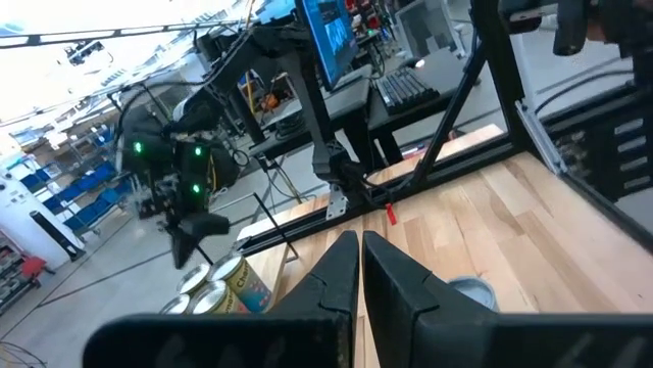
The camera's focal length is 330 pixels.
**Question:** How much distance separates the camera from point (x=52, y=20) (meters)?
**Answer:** ~3.231 m

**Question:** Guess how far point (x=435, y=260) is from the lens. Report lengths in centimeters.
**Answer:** ~53.6 cm

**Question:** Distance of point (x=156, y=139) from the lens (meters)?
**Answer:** ~0.487 m

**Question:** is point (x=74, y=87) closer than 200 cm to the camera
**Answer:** no

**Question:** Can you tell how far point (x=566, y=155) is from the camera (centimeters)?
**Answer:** ~65.5 cm

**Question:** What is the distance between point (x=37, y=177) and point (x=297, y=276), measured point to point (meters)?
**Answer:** ~5.717 m

